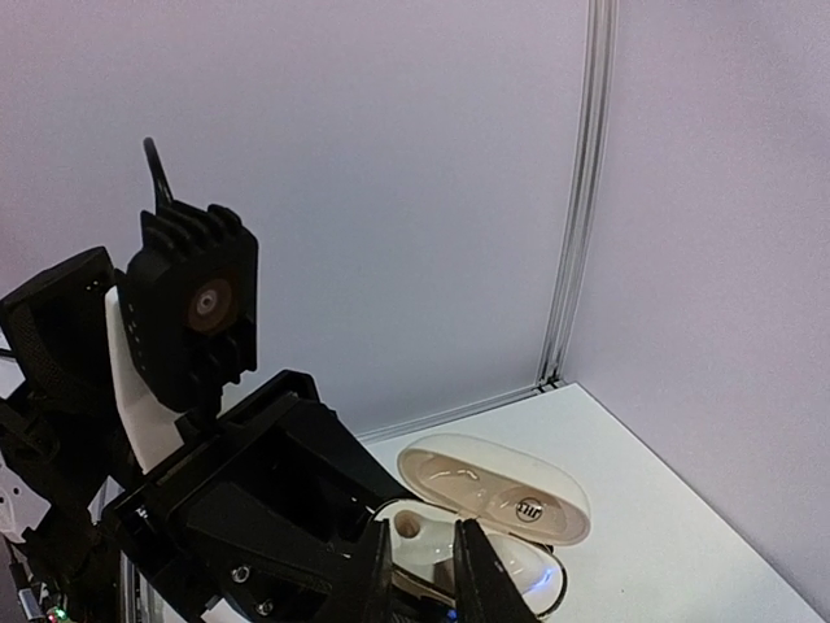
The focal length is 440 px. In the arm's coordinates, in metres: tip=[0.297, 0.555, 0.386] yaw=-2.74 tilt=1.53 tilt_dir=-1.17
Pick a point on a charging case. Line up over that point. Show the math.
Charging case: pixel (528, 506)
Spot straight below the gripper: (421, 549)
Offset right in the picture ≈ 0.028 m
Offset up in the picture ≈ 0.010 m
Picture right, in the arm's axes = (cos(yaw), sin(yaw)) = (cos(-2.74), sin(-2.74)) = (-0.920, -0.391)
Picture up, in the arm's axes = (-sin(yaw), cos(yaw)) = (0.391, -0.920)
Move = offset right × picture right + offset up × picture up = 0.028 × (-0.920, -0.391) + 0.010 × (0.391, -0.920) = (-0.022, -0.020) m
Target = tip + move = (0.297, 0.555) + (-0.022, -0.020) = (0.275, 0.535) m
Distance to move = √((-0.022)² + (-0.020)²) = 0.030 m
Lined up already (within 0.02 m)? 0.030 ≥ 0.02, so no
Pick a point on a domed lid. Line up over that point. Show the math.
Domed lid: pixel (474, 476)
Spot straight below the gripper: (421, 549)
Offset right in the picture ≈ 0.015 m
Offset up in the picture ≈ 0.019 m
Picture right, in the arm's axes = (cos(yaw), sin(yaw)) = (cos(-2.74), sin(-2.74)) = (-0.920, -0.391)
Picture up, in the arm's axes = (-sin(yaw), cos(yaw)) = (0.391, -0.920)
Move = offset right × picture right + offset up × picture up = 0.015 × (-0.920, -0.391) + 0.019 × (0.391, -0.920) = (-0.006, -0.023) m
Target = tip + move = (0.297, 0.555) + (-0.006, -0.023) = (0.291, 0.532) m
Distance to move = √((-0.006)² + (-0.023)²) = 0.024 m
Lined up already (within 0.02 m)? 0.024 ≥ 0.02, so no
